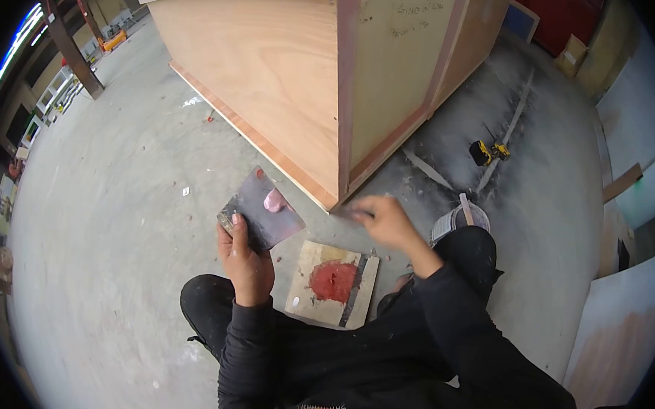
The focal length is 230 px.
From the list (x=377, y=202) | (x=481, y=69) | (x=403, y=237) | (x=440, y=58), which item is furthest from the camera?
(x=481, y=69)

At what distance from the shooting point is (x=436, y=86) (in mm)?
779

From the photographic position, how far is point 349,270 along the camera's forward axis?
0.805 metres

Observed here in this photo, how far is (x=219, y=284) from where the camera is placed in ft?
1.318

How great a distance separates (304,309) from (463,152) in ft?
3.323

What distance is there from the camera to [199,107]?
117.7cm

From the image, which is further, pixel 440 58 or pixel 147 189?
pixel 147 189

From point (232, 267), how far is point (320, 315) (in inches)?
21.56

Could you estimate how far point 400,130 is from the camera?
0.862 metres

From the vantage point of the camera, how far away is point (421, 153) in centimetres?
100.0

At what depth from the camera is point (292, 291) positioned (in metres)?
0.785

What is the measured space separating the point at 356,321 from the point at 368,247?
27.7 centimetres

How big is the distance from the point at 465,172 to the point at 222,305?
1.083 metres

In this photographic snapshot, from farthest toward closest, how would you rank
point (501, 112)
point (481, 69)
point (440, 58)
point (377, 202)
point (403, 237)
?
point (481, 69) → point (501, 112) → point (440, 58) → point (377, 202) → point (403, 237)

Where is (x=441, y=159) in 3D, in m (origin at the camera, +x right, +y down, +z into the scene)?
(0.534, -0.210, 0.986)

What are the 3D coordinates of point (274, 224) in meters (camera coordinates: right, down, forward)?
(-0.077, 0.030, 0.334)

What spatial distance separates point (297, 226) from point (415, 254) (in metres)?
0.195

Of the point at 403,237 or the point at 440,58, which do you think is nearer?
the point at 403,237

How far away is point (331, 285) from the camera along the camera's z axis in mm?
787

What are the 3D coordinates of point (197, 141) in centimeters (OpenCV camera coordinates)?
(-71.0, -34.0, 109.3)

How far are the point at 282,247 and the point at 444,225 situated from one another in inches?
23.18

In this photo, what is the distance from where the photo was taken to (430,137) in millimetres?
1032

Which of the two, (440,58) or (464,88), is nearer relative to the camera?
(440,58)
